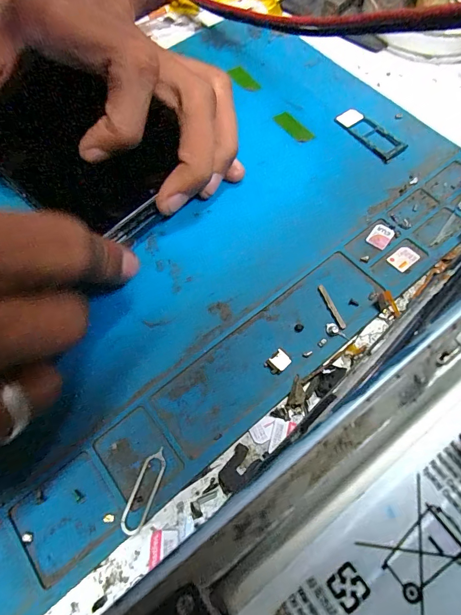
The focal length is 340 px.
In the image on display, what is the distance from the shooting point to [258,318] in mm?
140

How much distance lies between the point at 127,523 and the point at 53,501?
26 millimetres

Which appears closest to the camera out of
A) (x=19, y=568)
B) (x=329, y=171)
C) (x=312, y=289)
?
(x=19, y=568)

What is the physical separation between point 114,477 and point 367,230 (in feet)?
0.469

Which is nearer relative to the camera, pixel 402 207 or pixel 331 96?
pixel 402 207

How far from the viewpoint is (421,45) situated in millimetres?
202

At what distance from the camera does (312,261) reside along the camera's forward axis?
5.98 inches

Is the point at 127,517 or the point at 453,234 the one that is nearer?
the point at 127,517

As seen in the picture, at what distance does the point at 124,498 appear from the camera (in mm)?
113

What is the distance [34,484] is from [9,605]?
3.2 centimetres

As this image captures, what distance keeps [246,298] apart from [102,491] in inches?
3.41

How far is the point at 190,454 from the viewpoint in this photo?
11.8 cm

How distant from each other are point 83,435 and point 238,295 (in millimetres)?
79

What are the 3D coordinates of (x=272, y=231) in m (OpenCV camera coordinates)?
(0.020, -0.035, 0.161)

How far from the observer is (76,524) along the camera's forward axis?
0.110 metres

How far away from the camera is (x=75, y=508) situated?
112mm

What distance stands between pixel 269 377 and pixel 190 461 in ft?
0.132

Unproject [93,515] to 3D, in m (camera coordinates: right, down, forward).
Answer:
(-0.045, 0.068, 0.111)

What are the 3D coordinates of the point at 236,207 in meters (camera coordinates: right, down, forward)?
(0.003, -0.048, 0.165)

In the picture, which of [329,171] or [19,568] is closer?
[19,568]

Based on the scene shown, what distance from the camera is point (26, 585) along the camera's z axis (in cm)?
10.4

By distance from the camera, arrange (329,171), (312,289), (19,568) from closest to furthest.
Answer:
(19,568) < (312,289) < (329,171)

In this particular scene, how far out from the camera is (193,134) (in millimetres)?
134
